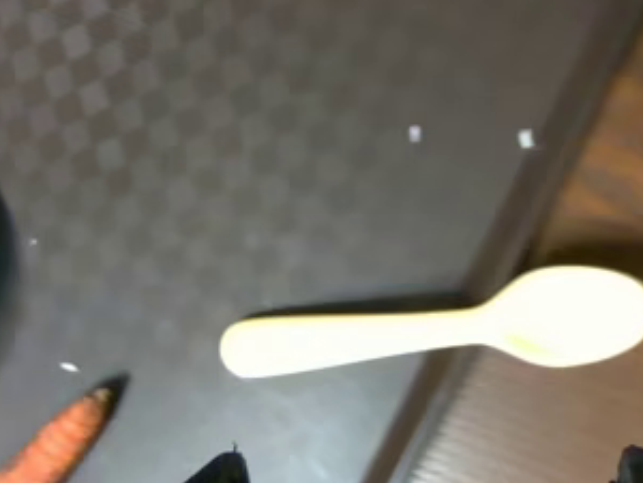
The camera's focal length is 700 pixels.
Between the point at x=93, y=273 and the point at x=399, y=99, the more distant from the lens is the point at x=93, y=273.
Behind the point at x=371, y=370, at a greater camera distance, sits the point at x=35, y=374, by 46 mm.
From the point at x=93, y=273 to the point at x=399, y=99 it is 147 mm.
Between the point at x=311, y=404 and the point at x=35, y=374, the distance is 123 mm.
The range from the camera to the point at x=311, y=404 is 276 mm.
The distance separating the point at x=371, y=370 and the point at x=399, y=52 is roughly 122 mm.
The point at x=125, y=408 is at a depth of 301 mm.
